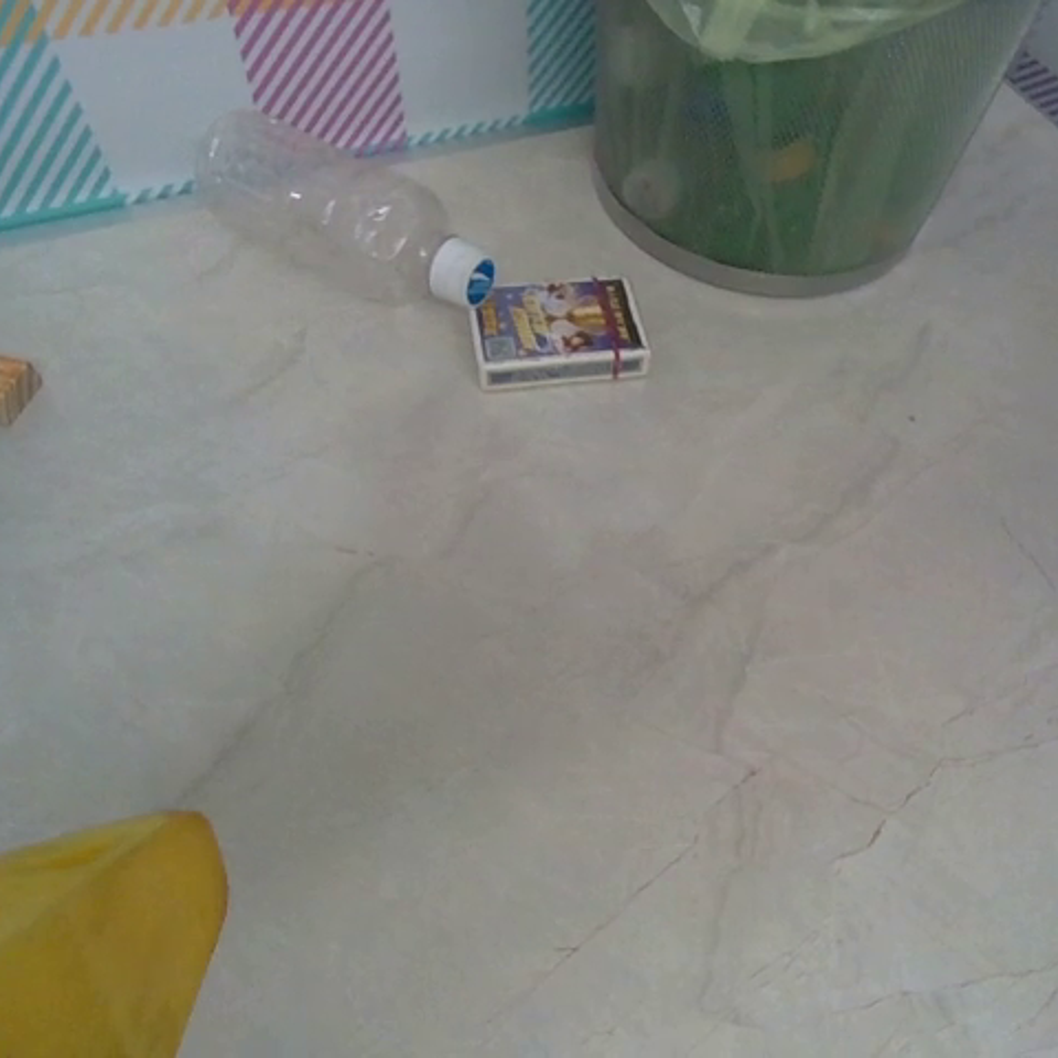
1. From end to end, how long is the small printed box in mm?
approximately 87 mm
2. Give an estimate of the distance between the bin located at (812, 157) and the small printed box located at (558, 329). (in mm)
approximately 152 mm
